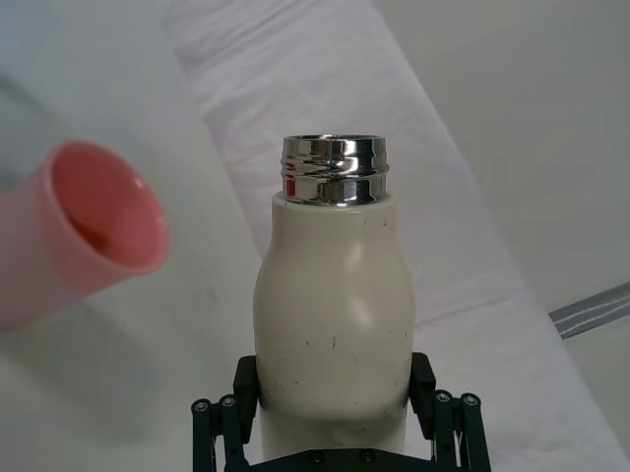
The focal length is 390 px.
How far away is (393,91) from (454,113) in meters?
0.26

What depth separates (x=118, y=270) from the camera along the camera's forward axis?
0.524ft

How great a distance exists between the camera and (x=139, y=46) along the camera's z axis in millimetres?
496

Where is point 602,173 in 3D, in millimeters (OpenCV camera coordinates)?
(511, -124, 690)

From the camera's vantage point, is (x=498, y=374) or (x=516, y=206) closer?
(x=498, y=374)

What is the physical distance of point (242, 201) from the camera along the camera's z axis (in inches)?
24.44

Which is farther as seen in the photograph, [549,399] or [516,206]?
[516,206]

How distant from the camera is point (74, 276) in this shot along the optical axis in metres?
0.16

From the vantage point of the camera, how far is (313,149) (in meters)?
0.12

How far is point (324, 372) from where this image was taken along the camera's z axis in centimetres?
13.4

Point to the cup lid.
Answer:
[78, 228]

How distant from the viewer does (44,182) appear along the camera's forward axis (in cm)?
14.6

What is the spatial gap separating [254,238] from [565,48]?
671mm

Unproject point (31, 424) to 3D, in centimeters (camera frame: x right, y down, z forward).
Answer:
(-13.5, 8.6, 18.1)

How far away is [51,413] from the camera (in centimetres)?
19.1

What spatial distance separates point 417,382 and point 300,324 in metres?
0.06

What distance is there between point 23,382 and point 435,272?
461 mm

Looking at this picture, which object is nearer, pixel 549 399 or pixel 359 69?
pixel 549 399
